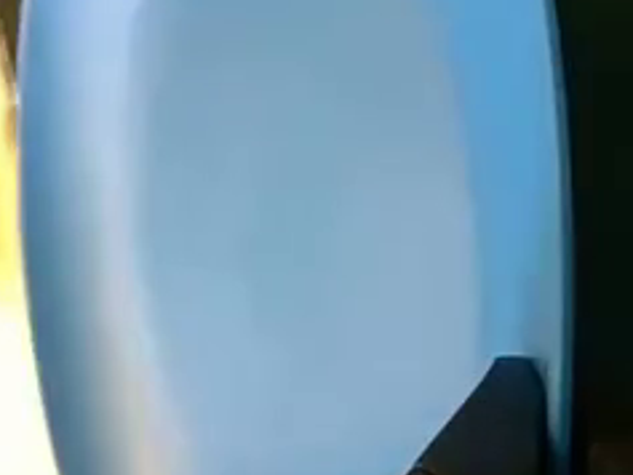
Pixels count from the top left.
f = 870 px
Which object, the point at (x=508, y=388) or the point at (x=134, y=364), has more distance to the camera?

The point at (x=134, y=364).

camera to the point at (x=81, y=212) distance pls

~23.4 centimetres.

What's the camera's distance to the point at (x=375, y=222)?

~15.0 centimetres.

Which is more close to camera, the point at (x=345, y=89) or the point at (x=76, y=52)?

The point at (x=345, y=89).

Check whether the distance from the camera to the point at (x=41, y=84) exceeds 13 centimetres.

Yes.

